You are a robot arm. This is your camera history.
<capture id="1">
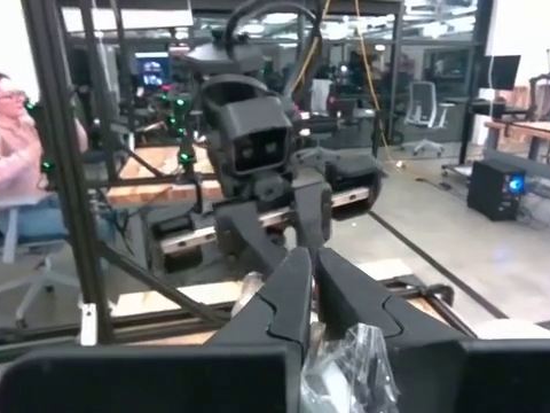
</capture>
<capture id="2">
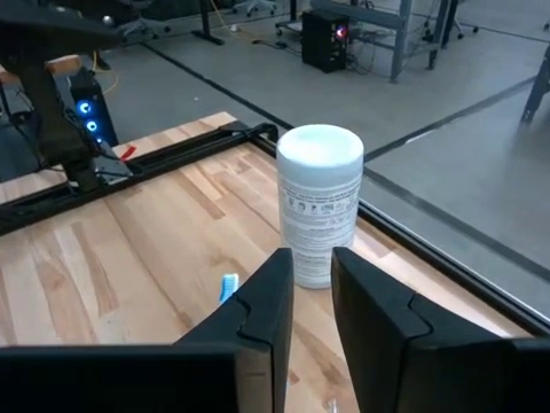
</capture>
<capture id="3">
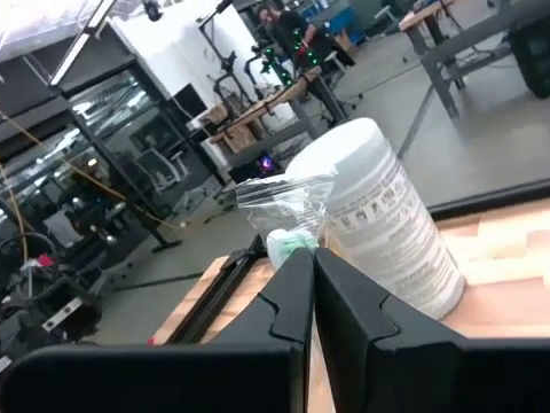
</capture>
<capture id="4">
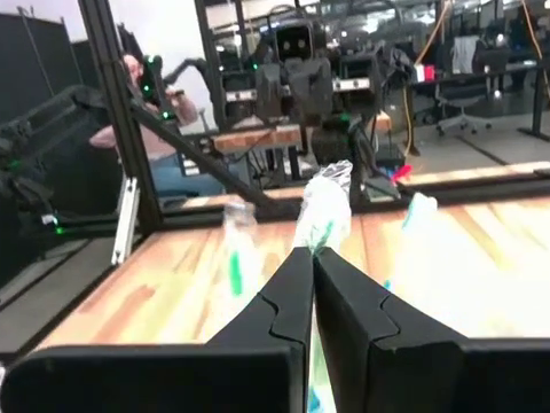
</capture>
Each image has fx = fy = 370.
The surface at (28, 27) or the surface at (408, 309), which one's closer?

the surface at (408, 309)

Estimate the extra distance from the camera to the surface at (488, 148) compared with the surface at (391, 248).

10.4 feet

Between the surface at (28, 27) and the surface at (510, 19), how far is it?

14.7 feet

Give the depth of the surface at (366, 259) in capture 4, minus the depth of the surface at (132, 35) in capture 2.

-12.9 feet

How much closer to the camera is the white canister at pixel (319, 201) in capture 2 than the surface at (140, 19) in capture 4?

10.0 feet

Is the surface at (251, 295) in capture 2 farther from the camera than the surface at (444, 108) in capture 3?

no

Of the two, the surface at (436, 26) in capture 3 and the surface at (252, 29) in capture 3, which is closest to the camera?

the surface at (436, 26) in capture 3

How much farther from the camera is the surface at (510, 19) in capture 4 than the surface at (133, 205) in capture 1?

7.1 feet

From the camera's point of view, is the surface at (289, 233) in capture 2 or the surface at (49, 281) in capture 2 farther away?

the surface at (49, 281) in capture 2

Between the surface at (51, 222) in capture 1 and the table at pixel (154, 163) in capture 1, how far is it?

2.0 feet

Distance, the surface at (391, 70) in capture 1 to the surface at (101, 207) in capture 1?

14.1 feet

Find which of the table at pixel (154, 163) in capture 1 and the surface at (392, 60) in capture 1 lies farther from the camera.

the surface at (392, 60) in capture 1

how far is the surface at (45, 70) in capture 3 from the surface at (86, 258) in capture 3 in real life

7.4 feet

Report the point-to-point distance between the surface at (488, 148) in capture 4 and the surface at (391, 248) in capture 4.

12.4 feet

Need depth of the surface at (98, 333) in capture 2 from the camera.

1.7 feet

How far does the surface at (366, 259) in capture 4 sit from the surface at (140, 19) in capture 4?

12.4 feet

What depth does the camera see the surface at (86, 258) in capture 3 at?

14.3 feet

